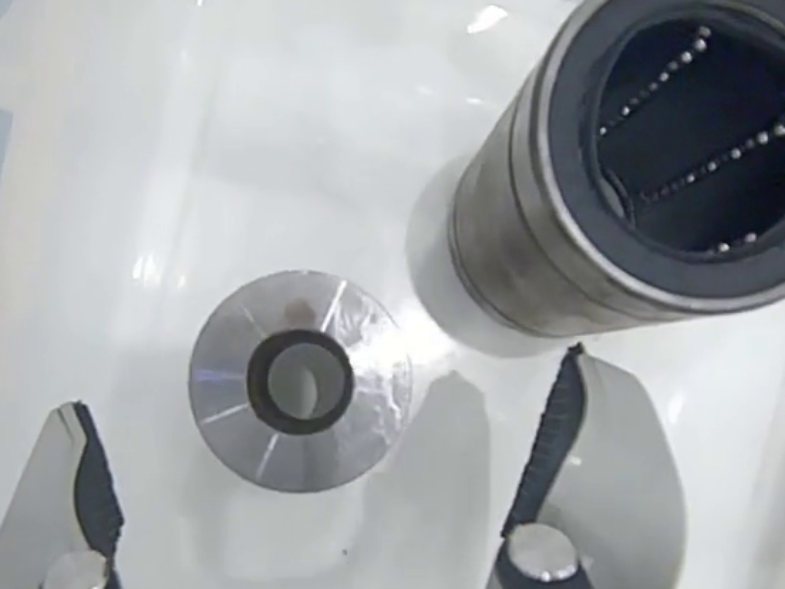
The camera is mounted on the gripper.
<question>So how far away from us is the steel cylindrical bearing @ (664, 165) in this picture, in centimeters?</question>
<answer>Estimated at 12.2 centimeters.</answer>
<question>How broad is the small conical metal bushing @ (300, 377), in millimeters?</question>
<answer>Maybe 37 millimeters.</answer>
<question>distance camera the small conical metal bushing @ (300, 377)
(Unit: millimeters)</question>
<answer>The camera is 115 millimeters from the small conical metal bushing @ (300, 377).</answer>
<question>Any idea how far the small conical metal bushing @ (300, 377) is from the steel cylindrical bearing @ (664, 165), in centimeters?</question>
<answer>That's roughly 7.7 centimeters.</answer>
